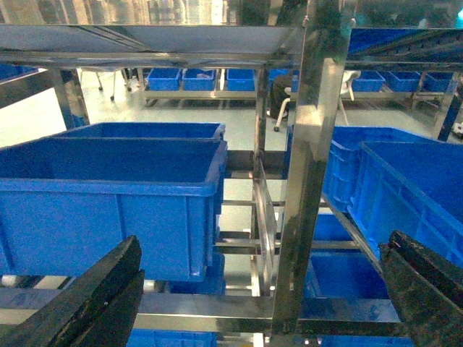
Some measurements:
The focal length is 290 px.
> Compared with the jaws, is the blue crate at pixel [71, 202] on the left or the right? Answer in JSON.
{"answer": "left"}
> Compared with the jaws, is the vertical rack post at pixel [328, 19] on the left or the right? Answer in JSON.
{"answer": "right"}
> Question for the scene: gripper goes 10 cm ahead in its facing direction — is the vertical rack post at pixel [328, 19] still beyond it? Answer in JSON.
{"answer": true}
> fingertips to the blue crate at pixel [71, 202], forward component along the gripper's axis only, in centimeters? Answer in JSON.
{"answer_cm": 27.3}
